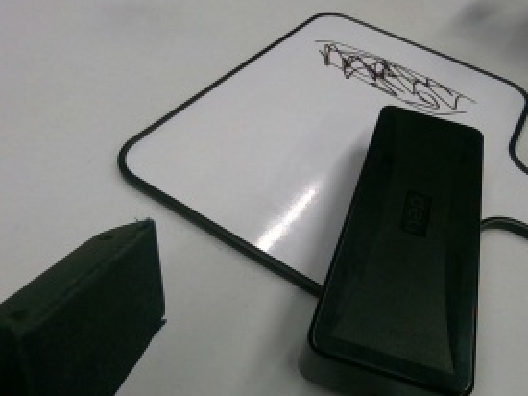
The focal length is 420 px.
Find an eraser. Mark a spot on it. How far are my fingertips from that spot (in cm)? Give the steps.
Where the fingertips would meet: at (364, 231), depth ~ 11.2 cm
Eraser: at (406, 256), depth ~ 13.9 cm
Ahead = object depth - fingertip depth = 13.9 - 11.2 = 2.7 cm
Right of the fingertips ~ 1.7 cm
Down from the fingertips ~ 1.0 cm
Straight-line distance = sqrt(ahead**2 + right**2 + down**2) = sqrt(2.7**2 + 1.7**2 + 1.0**2) = 3.3 cm
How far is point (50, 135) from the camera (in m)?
0.198
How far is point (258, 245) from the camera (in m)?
0.169
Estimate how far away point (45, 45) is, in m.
0.246
